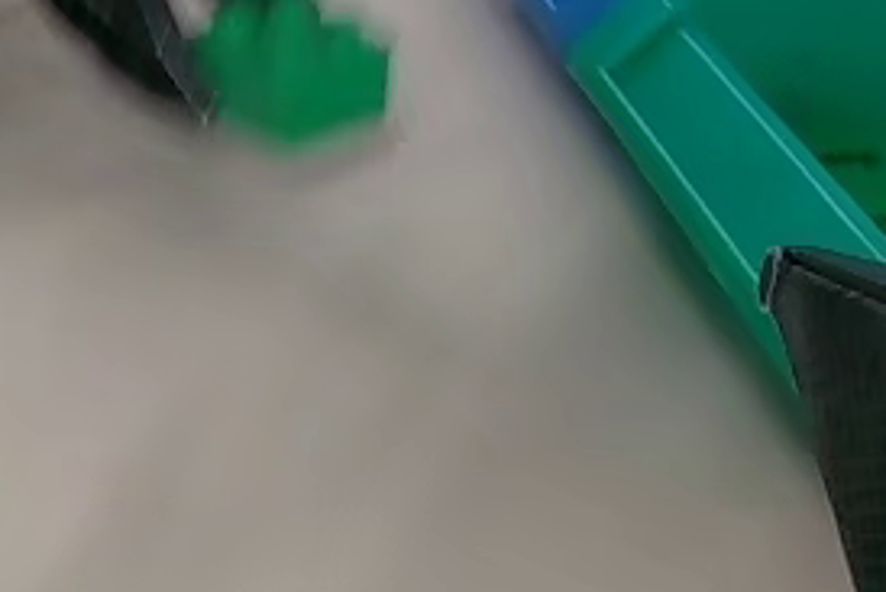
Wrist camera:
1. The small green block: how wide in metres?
0.028 metres
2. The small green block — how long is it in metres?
0.040 metres
